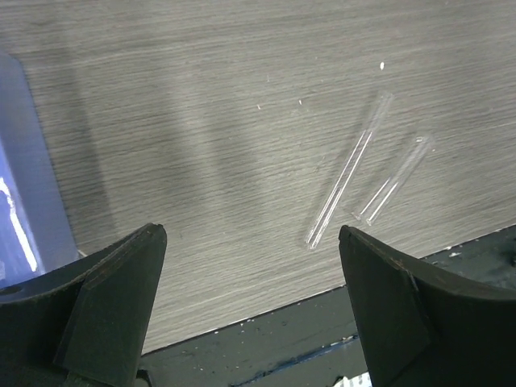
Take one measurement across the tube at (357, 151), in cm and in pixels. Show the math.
Real span ≈ 15.3 cm
Opposite edges: (308, 249), (388, 92)
Span in pixels = √((388 − 308)² + (249 − 92)²) = 176 px
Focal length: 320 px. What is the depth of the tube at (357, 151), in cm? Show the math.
Depth = focal length × real span ÷ span in pixels = 320 × 15.3 ÷ 176 = 27.8 cm
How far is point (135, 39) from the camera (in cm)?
21.0
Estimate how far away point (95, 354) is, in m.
0.085
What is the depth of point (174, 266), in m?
0.248
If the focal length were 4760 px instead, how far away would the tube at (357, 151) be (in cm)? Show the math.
Depth = focal length × real span ÷ span in pixels = 4760 × 15.3 ÷ 176 = 413.8 cm
